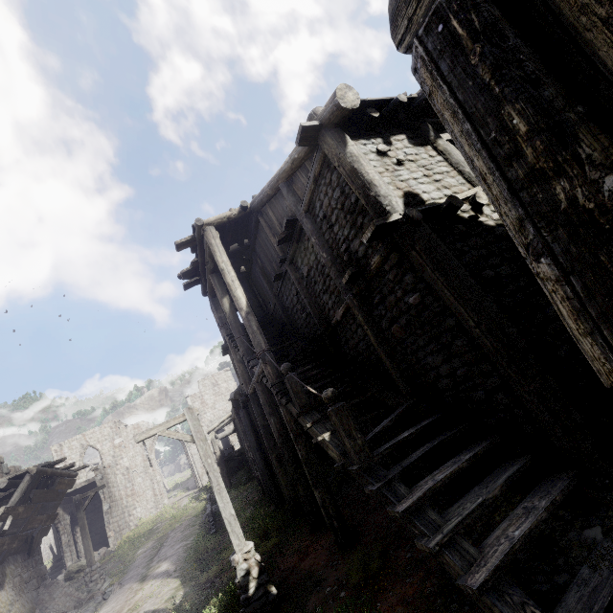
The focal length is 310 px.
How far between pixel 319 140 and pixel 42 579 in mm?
21471

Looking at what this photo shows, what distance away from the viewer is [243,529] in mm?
13523

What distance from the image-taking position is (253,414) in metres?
14.8

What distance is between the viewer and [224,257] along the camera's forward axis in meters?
10.4

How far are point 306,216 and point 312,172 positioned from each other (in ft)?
4.12

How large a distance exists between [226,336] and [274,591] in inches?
356

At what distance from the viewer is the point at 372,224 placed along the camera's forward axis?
5.22 metres

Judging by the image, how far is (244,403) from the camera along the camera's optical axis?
14.2 meters

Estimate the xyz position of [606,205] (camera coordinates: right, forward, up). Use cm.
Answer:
(127, 130, 43)

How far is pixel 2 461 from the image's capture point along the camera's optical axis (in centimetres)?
1388

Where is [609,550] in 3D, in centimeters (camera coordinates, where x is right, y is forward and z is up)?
(332, 336, -267)

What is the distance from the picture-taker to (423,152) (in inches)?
279

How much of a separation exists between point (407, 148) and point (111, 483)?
36.5 m

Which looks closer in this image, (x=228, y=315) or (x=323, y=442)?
(x=323, y=442)

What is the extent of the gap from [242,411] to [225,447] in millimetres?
28934

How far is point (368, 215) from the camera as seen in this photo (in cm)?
632

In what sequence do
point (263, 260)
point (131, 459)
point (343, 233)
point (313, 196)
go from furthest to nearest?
point (131, 459) > point (263, 260) > point (313, 196) > point (343, 233)

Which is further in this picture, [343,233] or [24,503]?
[24,503]

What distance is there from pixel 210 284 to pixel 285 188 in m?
6.22

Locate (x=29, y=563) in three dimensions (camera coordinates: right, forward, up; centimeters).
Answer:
(-1209, 1336, -1121)

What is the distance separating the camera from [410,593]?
4.82m

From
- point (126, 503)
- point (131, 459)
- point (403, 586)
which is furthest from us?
point (131, 459)
